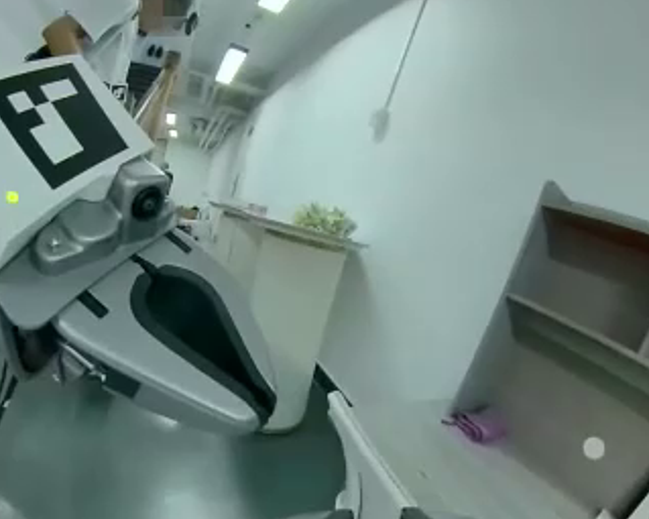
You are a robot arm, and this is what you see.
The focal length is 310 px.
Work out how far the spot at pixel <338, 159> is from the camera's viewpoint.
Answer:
Approximately 1.809 m.
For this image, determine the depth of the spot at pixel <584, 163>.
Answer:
Approximately 0.617 m.
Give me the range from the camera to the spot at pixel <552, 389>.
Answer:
Approximately 0.542 m.
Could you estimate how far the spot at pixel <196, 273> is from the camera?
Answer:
Approximately 0.167 m.
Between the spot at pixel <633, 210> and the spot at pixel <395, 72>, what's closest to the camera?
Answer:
The spot at pixel <633, 210>.
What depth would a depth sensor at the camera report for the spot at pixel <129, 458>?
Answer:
Approximately 0.784 m.
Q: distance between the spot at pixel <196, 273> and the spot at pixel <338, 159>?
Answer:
Approximately 1.745 m.
